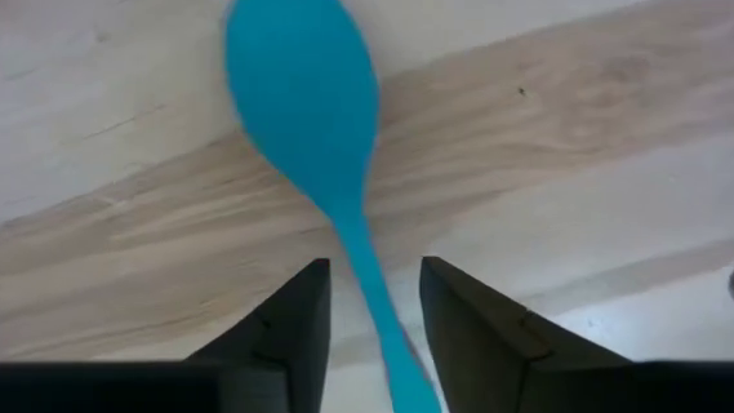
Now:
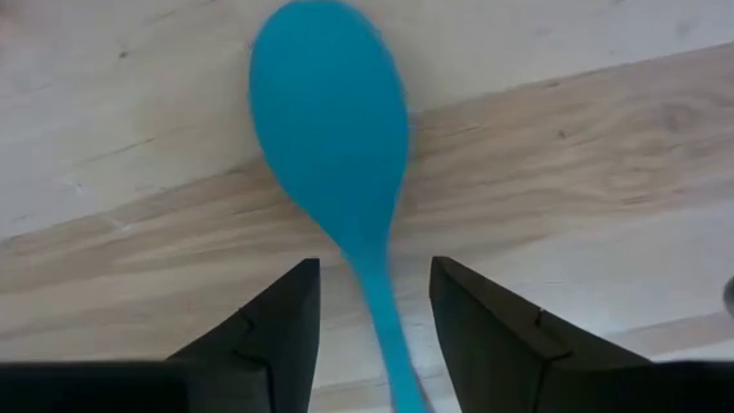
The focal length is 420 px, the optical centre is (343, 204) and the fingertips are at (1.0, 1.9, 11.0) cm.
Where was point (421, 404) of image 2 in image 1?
[409, 357]
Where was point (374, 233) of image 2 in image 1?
[353, 197]
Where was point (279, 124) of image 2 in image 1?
[255, 94]
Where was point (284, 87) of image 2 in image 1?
[257, 59]
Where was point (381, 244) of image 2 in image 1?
[359, 203]
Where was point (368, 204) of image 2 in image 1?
[344, 165]
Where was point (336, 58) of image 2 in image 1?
[303, 29]
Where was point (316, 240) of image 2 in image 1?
[301, 204]
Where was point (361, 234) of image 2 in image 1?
[341, 198]
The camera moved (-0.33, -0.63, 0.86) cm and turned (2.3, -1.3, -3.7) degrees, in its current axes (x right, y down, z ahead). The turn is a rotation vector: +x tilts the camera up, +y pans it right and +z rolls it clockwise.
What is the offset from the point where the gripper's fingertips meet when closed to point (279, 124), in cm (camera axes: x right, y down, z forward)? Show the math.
Match in image 1: (255, 94)
Lens distortion: small
Corrected for the turn = (255, 94) rotated by (-2.3, 1.3, 3.7) degrees = (272, 107)
Disparity in y = 107 - 124 = -17 px
Pixels from centre = 107 - 204 = -97 px
Depth = (focal length * move down - pixels from centre * move ahead) / disparity = (420 * (-0.63) - (-97) * 0.86) / (-17) = (-264.6 - (-83.42)) / (-17) = -181.18 / (-17) = 10.7 cm
Right of the camera = (x - centre x) * depth / focal length = (279 - 343) * 10.7 / 420 = -1.6 cm
Down from the camera = (y - centre y) * depth / focal length = (124 - 204) * 10.7 / 420 = -2.0 cm
From the fingertips = (right, down, depth) - fingertips = (-1.6, -2.0, 10.7) - (1.0, 1.9, 11.0) = (-2.6, -3.9, -0.3) cm
If I closed now, would that point be between the fingertips? no
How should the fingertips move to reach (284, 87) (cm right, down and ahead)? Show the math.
Match in image 1: (257, 59)
Lens distortion: small
Corrected for the turn = (257, 59) rotated by (-2.3, 1.3, 3.7) degrees = (277, 73)
Disparity in y = 73 - 87 = -14 px
Pixels from centre = 73 - 204 = -131 px
Depth = (focal length * move down - pixels from centre * move ahead) / disparity = (420 * (-0.63) - (-131) * 0.86) / (-14) = (-264.6 - (-112.66)) / (-14) = -151.94 / (-14) = 10.9 cm
Right of the camera = (x - centre x) * depth / focal length = (284 - 343) * 10.9 / 420 = -1.5 cm
Down from the camera = (y - centre y) * depth / focal length = (87 - 204) * 10.9 / 420 = -3.0 cm
From the fingertips = (right, down, depth) - fingertips = (-1.5, -3.0, 10.9) - (1.0, 1.9, 11.0) = (-2.5, -4.9, -0.1) cm
If I closed now, would that point be between the fingertips? no
